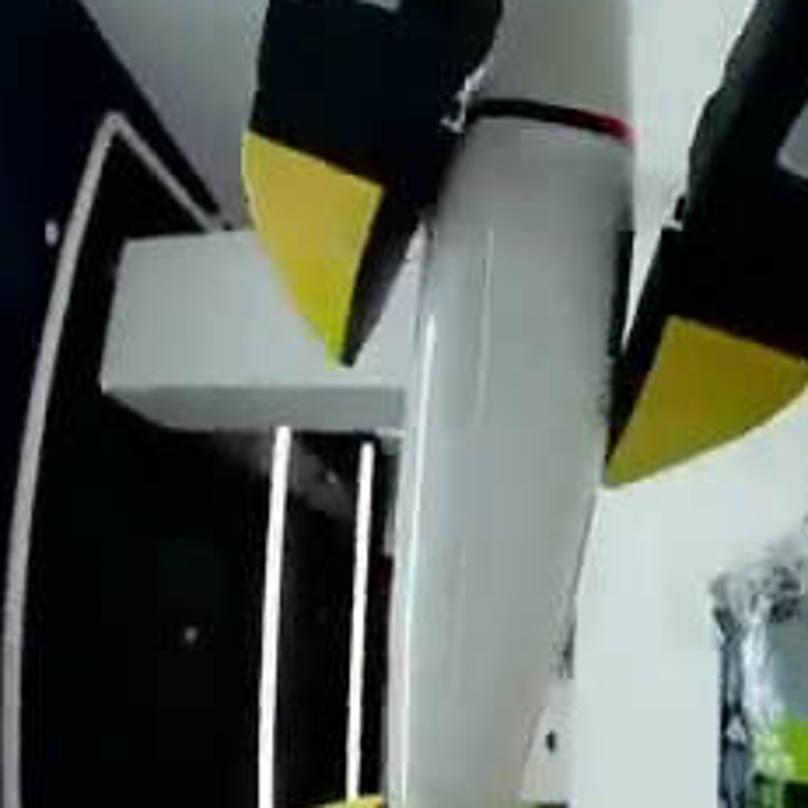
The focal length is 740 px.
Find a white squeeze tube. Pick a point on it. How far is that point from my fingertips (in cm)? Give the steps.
Where the fingertips would meet: at (402, 754), depth: about 12.4 cm
White squeeze tube: at (526, 260), depth: about 8.8 cm
Forward = object depth - fingertip depth = 8.8 - 12.4 = -3.6 cm
Right of the fingertips: about 1.6 cm
Down from the fingertips: about -7.6 cm
Distance = sqrt(forward^2 + right^2 + down^2) = sqrt((-3.6)^2 + 1.6^2 + (-7.6)^2) = 8.6 cm
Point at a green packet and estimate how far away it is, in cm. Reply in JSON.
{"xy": [781, 610], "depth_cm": 23.1}
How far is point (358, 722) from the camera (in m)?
5.49
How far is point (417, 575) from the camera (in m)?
0.09
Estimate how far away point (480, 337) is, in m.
0.09
